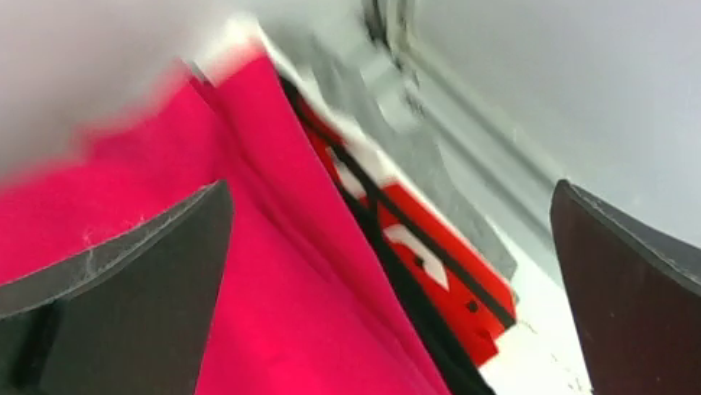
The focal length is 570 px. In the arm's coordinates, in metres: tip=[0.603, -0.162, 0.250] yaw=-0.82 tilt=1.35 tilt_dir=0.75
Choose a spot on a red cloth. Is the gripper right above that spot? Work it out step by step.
Red cloth: pixel (311, 317)
Going straight down, the gripper lands at: (402, 302)
Error right in the picture ≈ -0.041 m
Error up in the picture ≈ -0.009 m
Picture right, in the arm's axes = (cos(yaw), sin(yaw)) = (cos(-0.82), sin(-0.82)) = (0.682, -0.731)
Picture up, in the arm's axes = (-sin(yaw), cos(yaw)) = (0.731, 0.682)
Move = error right * picture right + error up * picture up = -0.041 * (0.682, -0.731) + (-0.009) * (0.731, 0.682) = (-0.035, 0.024) m
Target = tip + move = (0.603, -0.162) + (-0.035, 0.024) = (0.568, -0.138) m
Distance to move = sqrt((-0.035)^2 + 0.024^2) = 0.042 m
Lined up (within 0.02 m)? 0.042 >= 0.02, so no
